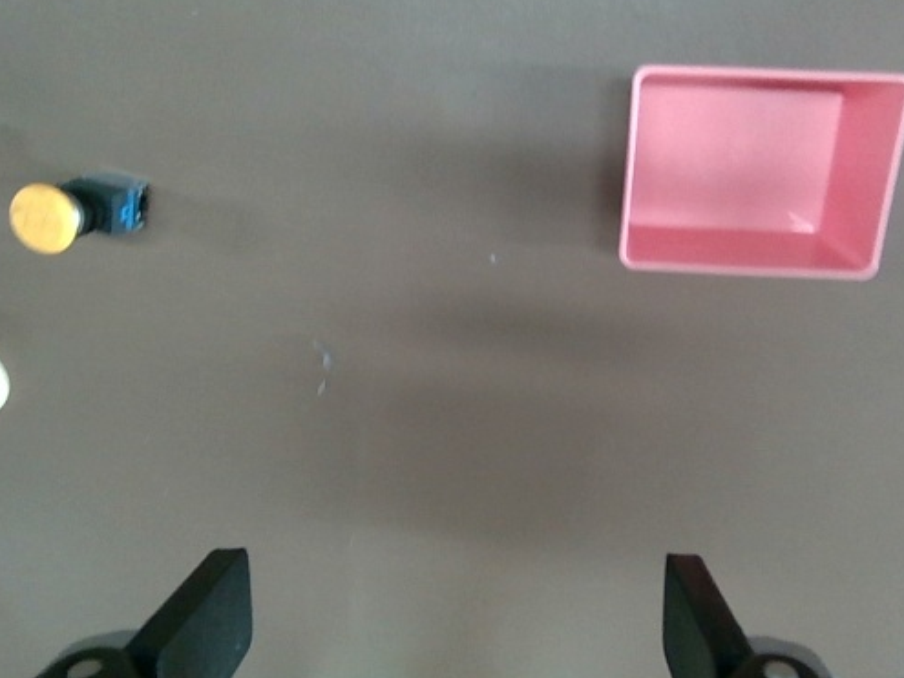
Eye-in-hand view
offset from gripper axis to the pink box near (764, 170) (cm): 17.4 right; 11.7 up
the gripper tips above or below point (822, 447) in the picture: below
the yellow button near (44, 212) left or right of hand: left
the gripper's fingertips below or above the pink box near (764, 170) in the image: below
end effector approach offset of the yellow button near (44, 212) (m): 0.245
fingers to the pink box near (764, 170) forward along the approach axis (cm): 29.5
